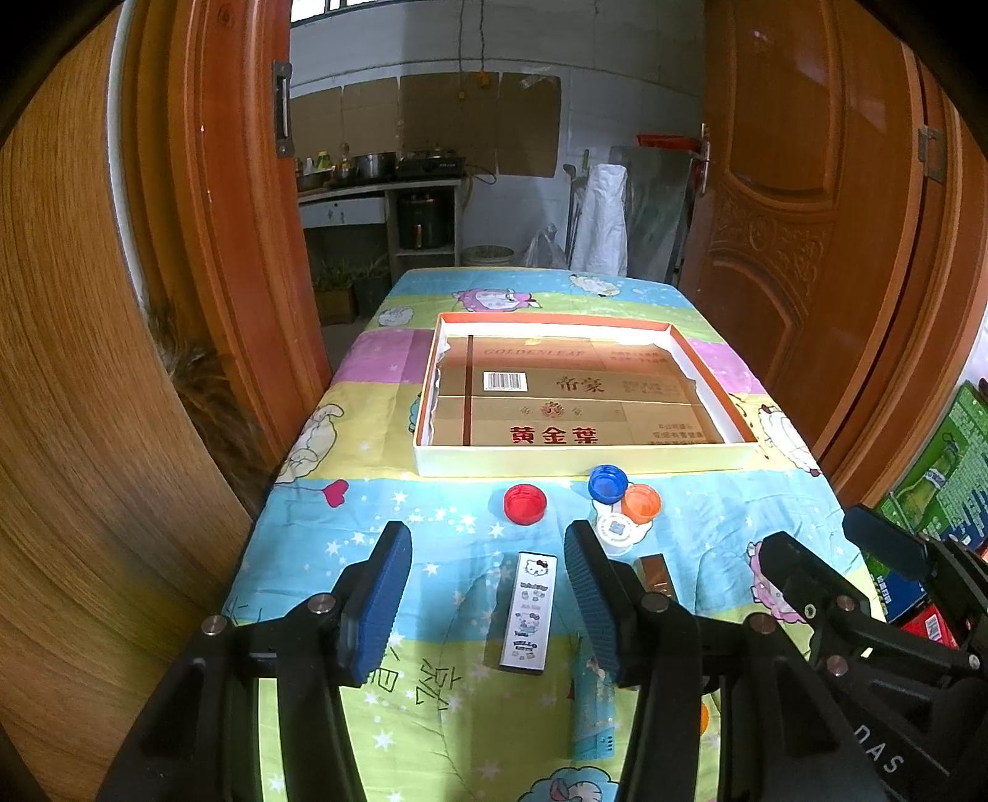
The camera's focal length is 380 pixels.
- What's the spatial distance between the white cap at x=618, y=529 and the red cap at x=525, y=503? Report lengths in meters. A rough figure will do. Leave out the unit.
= 0.07
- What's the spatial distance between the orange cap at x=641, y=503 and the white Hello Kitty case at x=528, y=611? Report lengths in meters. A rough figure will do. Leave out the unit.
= 0.12
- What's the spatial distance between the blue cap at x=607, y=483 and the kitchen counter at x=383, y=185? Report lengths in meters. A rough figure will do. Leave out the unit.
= 1.71
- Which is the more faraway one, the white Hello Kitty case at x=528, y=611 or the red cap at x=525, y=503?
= red cap
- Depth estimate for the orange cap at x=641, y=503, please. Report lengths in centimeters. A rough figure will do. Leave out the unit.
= 26
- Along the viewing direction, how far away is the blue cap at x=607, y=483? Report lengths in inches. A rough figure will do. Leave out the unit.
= 11
